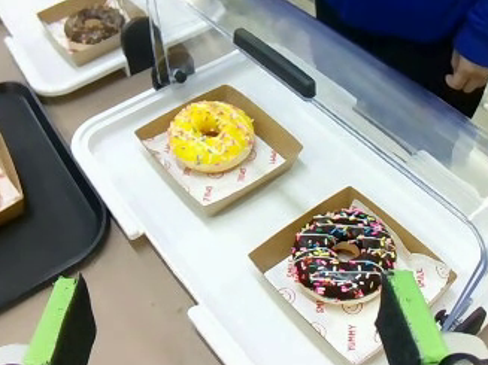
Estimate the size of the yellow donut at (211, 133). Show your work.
Physical size ≈ 9.2 cm
Edge pixels: (169, 137), (254, 137)
Size in the image = 254 - 169 = 85 px
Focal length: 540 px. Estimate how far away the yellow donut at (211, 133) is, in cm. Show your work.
Distance = focal length × physical size / size in the image = 540 × 9.2 / 85 = 58.4 cm
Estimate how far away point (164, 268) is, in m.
0.502
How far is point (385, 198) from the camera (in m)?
0.550
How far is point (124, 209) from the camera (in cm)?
52.5
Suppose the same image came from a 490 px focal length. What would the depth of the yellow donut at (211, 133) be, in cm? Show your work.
Distance = focal length × physical size / size in the image = 490 × 9.2 / 85 = 53.0 cm
